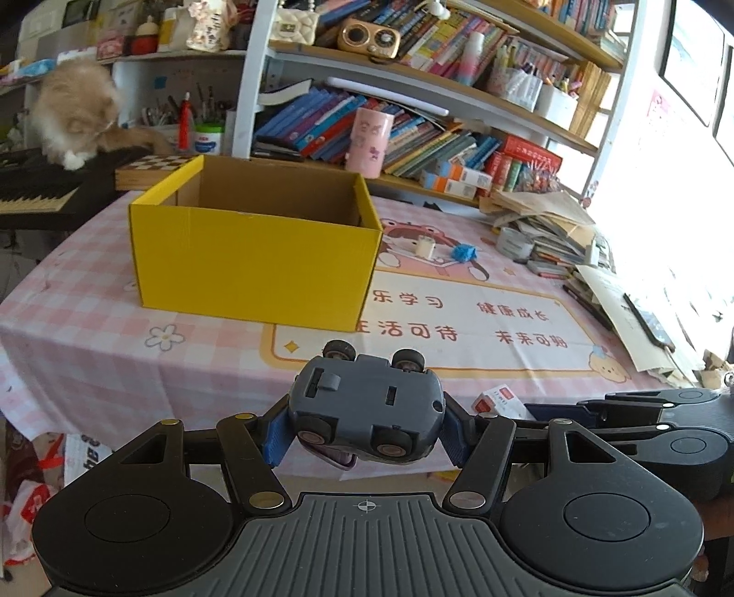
Operator: Find a yellow cardboard box and give the pixel. If something is missing from the image, reply "None".
Robot: (255,267)
Operator: Where in the image can you see a grey toy car? If something is missing from the image, reply "None".
Robot: (367,404)
Operator: Can the camera see the desk right now? Reply YES or NO.
Robot: YES
